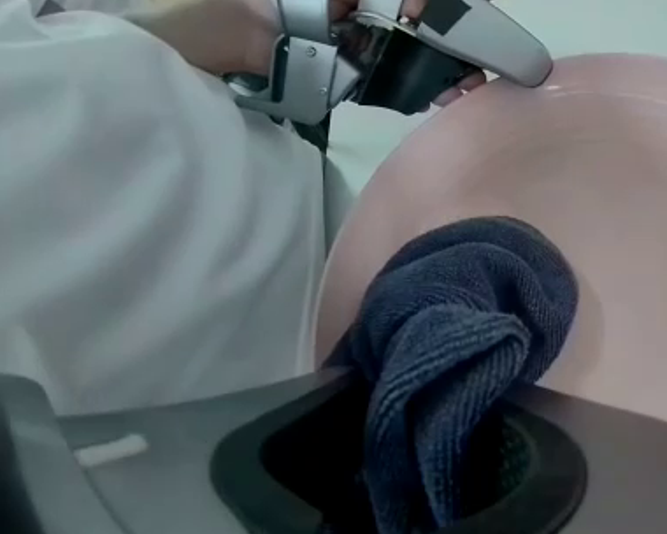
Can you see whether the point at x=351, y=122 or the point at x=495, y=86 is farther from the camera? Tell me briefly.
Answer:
The more distant is the point at x=351, y=122.
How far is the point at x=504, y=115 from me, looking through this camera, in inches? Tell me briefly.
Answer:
Approximately 4.5 inches.
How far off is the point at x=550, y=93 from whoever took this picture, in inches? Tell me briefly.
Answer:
Somewhere near 3.7 inches.
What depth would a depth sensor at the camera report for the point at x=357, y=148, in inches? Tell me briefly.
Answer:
Maybe 9.9 inches.
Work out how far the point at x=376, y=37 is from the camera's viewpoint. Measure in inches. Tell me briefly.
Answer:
Somewhere near 4.7 inches.
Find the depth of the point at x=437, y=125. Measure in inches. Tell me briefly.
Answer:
5.4 inches, roughly.
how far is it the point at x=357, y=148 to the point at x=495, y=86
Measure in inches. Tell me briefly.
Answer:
Straight line: 6.2 inches.
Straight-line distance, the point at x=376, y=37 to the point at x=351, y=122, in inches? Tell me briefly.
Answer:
About 6.4 inches.
